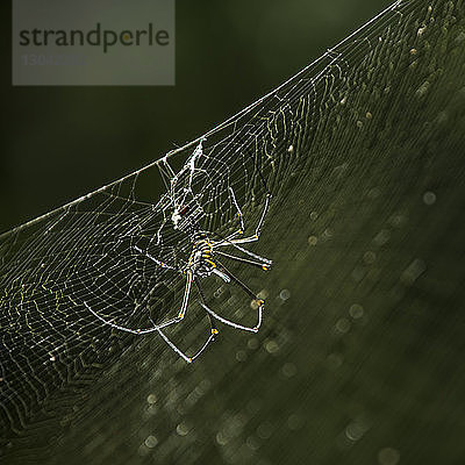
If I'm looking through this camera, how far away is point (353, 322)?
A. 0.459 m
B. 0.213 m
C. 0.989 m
A
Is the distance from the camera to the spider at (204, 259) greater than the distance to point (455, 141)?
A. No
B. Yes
B
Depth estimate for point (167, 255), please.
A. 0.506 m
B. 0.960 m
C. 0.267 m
A
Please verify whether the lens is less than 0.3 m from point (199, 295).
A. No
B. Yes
A
